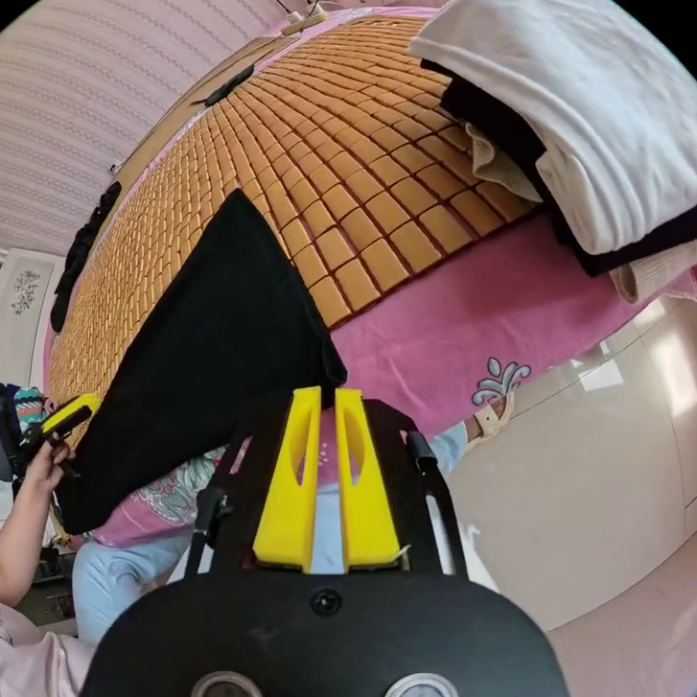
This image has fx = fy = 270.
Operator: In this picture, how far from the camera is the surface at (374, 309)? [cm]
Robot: 18.9 centimetres
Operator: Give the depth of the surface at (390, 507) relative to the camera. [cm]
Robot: 6.2 centimetres
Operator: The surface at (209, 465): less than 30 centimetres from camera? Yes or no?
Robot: yes
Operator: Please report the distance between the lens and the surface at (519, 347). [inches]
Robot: 6.3 inches
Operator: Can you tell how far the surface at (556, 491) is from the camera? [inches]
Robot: 16.6 inches
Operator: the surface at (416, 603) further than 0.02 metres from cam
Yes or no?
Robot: yes
